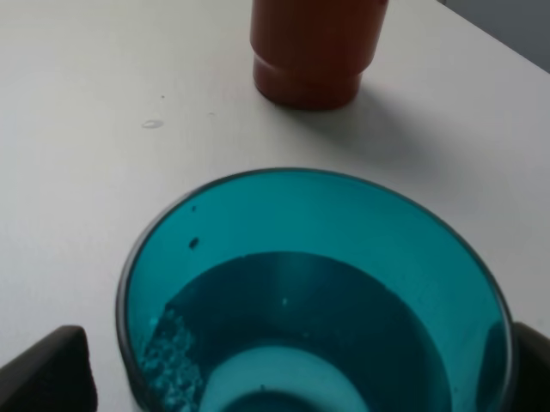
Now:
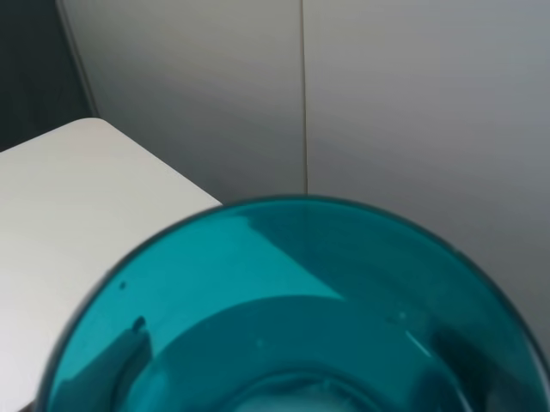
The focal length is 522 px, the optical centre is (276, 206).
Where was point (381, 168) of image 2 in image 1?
out of view
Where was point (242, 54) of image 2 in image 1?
out of view
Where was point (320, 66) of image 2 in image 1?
out of view
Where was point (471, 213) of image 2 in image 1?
out of view
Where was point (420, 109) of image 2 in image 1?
out of view
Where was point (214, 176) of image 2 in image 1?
out of view
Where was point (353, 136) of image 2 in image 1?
out of view
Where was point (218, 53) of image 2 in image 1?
out of view
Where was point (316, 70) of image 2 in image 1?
out of view
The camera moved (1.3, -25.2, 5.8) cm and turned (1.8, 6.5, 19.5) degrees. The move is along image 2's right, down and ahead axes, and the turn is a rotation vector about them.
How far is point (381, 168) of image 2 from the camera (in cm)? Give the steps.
Match in image 1: out of view, so can't triangulate
Estimated depth ≈ 46.1 cm
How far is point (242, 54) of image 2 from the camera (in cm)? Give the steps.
Match in image 1: out of view, so can't triangulate
Estimated depth ≈ 51.7 cm
